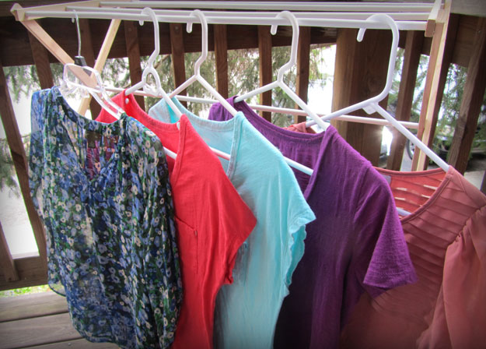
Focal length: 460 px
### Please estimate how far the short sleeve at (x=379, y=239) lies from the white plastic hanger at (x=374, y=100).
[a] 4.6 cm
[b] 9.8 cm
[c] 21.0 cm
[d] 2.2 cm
c

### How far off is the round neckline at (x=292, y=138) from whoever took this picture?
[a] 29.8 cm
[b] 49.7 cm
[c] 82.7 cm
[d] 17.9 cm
c

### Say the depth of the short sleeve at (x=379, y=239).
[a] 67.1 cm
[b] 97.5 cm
a

